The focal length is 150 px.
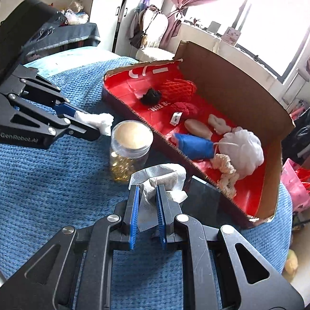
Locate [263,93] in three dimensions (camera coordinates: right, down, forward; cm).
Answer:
(25.1, -13.8, 24.6)

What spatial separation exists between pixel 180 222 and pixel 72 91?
0.968 feet

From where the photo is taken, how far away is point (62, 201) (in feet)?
0.467

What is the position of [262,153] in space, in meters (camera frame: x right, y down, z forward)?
(0.185, -0.001, 0.205)

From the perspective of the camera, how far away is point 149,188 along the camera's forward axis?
120 mm

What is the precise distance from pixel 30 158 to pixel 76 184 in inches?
3.48

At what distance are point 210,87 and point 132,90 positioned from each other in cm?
20.4

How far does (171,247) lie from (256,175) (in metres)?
0.275

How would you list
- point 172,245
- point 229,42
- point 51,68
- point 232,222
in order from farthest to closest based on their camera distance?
1. point 229,42
2. point 51,68
3. point 232,222
4. point 172,245

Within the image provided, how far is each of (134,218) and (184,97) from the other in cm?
26.2

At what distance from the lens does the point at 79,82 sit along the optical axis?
0.261m

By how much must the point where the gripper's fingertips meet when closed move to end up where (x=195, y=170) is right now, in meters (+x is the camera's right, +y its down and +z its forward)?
(0.056, -0.015, 0.046)

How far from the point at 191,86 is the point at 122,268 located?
320 mm

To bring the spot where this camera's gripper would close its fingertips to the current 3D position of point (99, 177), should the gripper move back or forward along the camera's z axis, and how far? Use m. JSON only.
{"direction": "forward", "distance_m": 0.042}

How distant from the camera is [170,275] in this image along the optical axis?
0.127 meters

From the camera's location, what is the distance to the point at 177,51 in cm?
30.4

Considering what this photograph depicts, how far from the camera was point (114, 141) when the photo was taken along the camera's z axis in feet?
0.422

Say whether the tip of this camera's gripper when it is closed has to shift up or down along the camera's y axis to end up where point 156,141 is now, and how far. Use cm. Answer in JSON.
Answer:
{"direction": "up", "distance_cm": 5.2}

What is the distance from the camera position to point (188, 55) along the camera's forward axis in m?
0.315

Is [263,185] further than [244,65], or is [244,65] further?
[244,65]

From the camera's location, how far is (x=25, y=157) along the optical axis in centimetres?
15.3

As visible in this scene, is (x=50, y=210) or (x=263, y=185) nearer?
(x=50, y=210)

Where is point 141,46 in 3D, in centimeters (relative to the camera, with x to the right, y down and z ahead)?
(-12.9, -119.6, 129.4)

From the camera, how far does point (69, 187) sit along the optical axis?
0.154 metres

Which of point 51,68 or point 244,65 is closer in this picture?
point 51,68

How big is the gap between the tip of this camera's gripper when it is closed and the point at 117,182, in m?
0.060

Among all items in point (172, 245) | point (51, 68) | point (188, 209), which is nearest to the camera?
point (172, 245)
